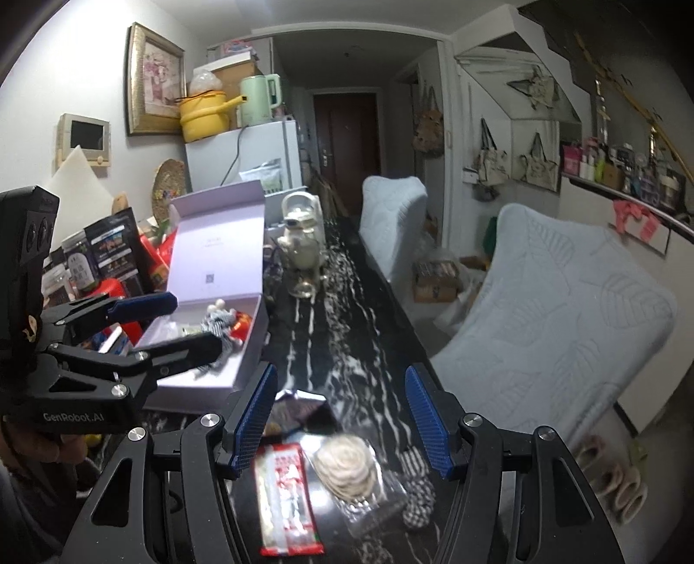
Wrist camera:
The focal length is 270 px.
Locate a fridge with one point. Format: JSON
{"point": [260, 152]}
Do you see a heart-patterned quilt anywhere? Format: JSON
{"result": false}
